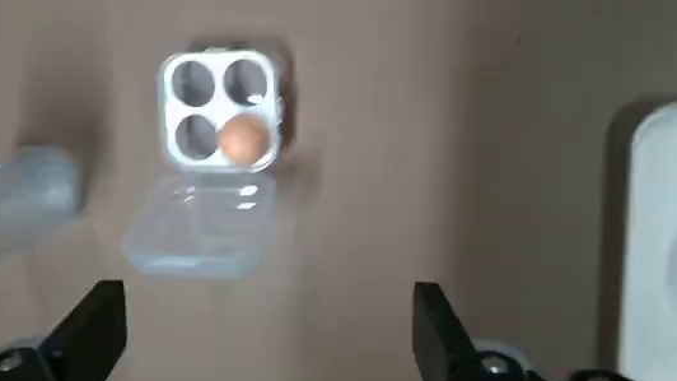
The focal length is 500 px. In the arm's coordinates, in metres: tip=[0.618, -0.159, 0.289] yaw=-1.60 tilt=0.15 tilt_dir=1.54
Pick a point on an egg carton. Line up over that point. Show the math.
Egg carton: pixel (196, 84)
Where the gripper would land: (344, 145)
Offset right in the image ≈ -0.129 m
Offset up in the image ≈ 0.054 m
Image right, in the arm's axes = (cos(yaw), sin(yaw)) = (cos(-1.60), sin(-1.60)) = (-0.029, -1.000)
Image up, in the arm's axes = (-sin(yaw), cos(yaw)) = (1.000, -0.029)
Move = offset right × image right + offset up × image up = -0.129 × (-0.029, -1.000) + 0.054 × (1.000, -0.029) = (0.058, 0.127) m
Goal = tip + move = (0.618, -0.159) + (0.058, 0.127) = (0.676, -0.032) m
Length of the move = √(0.058² + 0.127²) = 0.140 m
Lined up before the move (within 0.02 m)? 0.140 ≥ 0.02, so no
